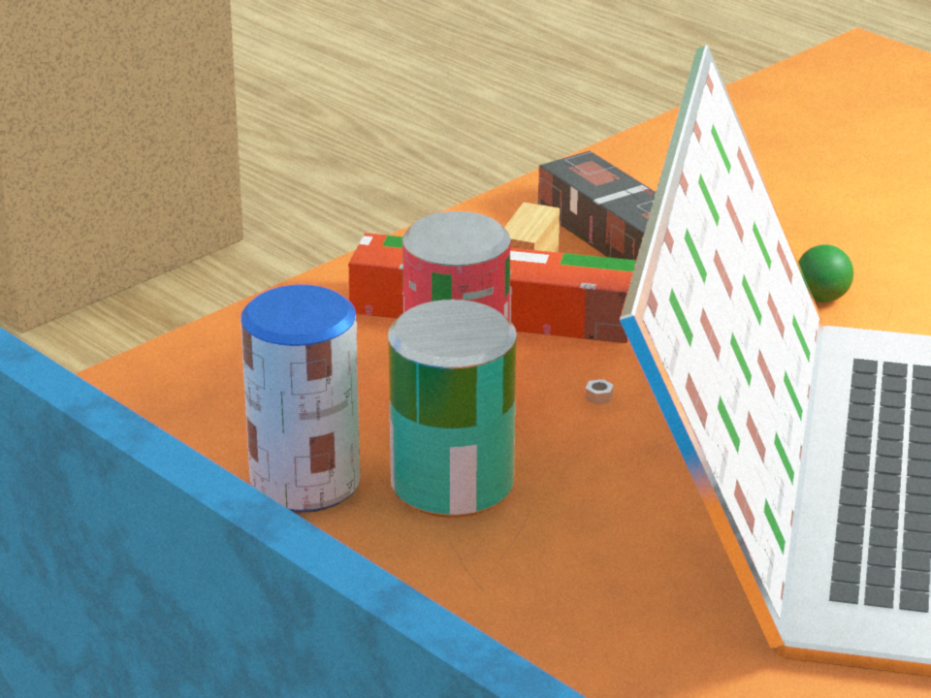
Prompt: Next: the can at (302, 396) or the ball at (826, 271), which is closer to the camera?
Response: can

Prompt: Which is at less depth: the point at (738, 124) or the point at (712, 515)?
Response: point at (712, 515)

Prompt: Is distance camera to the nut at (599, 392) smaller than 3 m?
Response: Yes

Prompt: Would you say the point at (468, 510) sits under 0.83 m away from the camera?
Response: No

